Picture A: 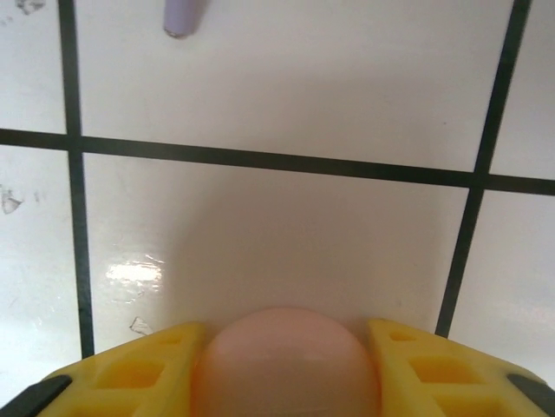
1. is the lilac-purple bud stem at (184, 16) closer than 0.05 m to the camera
no
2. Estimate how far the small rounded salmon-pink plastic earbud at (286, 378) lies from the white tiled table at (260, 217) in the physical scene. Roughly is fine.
around 0.04 m
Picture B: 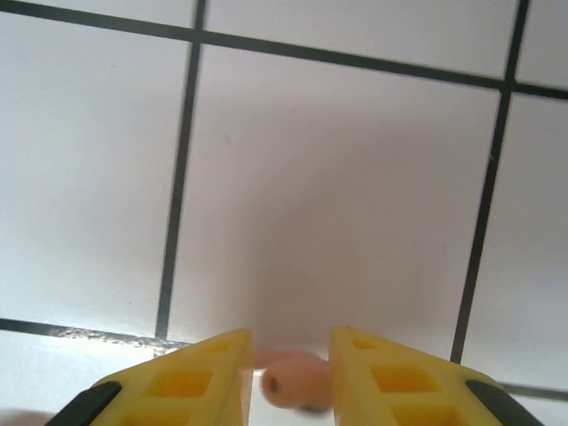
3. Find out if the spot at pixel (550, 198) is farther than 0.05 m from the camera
yes
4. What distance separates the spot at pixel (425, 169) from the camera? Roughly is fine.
around 0.11 m
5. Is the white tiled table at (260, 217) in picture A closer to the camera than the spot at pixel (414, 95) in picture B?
yes
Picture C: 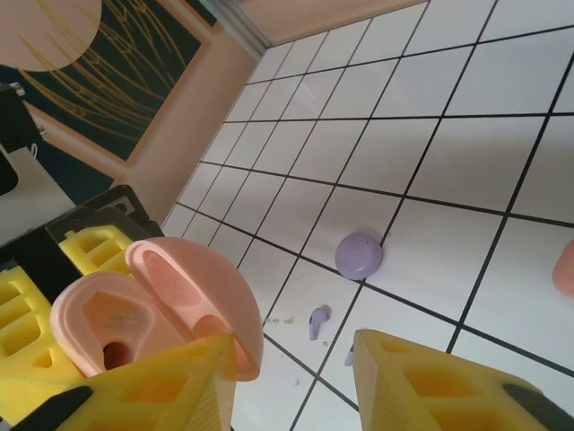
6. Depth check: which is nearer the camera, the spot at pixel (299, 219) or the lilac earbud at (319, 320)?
the lilac earbud at (319, 320)
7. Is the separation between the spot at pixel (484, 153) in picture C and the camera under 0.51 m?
yes
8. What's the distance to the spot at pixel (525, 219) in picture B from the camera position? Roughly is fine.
around 0.12 m
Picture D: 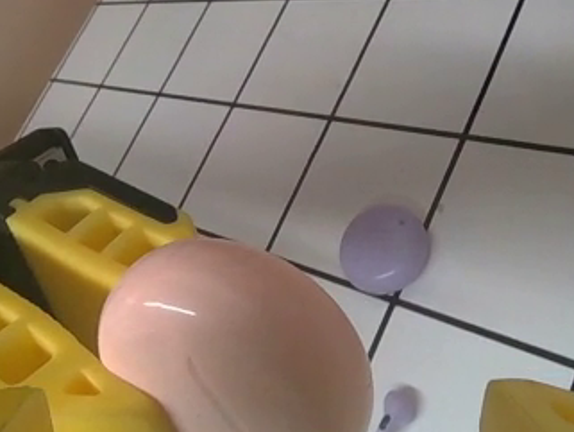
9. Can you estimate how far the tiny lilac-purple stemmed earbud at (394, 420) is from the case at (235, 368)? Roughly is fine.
around 0.26 m
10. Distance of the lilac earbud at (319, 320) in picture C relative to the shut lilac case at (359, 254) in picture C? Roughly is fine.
around 0.08 m
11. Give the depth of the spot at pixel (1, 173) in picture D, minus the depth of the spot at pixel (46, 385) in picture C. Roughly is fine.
0.08 m
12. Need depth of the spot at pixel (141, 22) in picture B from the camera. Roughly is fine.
around 0.11 m
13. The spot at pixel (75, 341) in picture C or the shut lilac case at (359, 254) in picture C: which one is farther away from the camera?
the shut lilac case at (359, 254) in picture C
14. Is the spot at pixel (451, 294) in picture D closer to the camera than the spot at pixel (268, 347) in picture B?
no
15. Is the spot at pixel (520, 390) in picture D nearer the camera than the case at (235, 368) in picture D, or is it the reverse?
the spot at pixel (520, 390) in picture D
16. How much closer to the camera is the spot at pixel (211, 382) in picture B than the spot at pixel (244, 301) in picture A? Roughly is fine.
0.03 m
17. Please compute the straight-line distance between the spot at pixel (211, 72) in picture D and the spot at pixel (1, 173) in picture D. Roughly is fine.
around 0.42 m
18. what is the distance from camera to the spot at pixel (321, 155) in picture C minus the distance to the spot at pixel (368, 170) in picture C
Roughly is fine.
around 0.07 m
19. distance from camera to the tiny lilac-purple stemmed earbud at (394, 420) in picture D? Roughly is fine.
around 0.35 m
